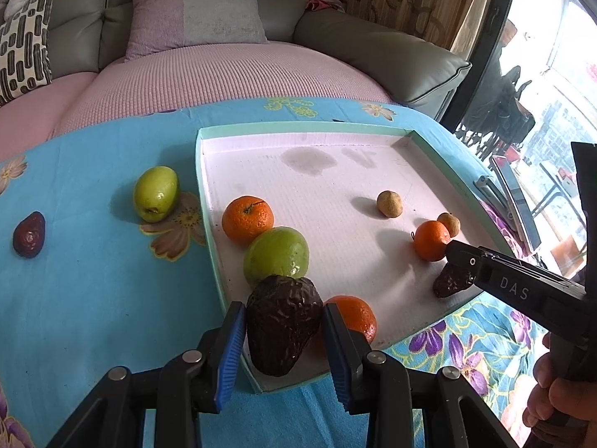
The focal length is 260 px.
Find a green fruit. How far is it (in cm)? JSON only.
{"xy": [276, 256], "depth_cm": 14.5}
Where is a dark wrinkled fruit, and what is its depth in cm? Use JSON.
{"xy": [283, 323], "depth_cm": 11.2}
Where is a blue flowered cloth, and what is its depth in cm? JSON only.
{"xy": [69, 302], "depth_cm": 13.5}
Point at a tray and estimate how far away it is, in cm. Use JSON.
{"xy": [387, 156], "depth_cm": 29.7}
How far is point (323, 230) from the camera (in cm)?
20.5
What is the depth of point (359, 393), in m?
0.07
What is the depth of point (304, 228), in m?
0.20
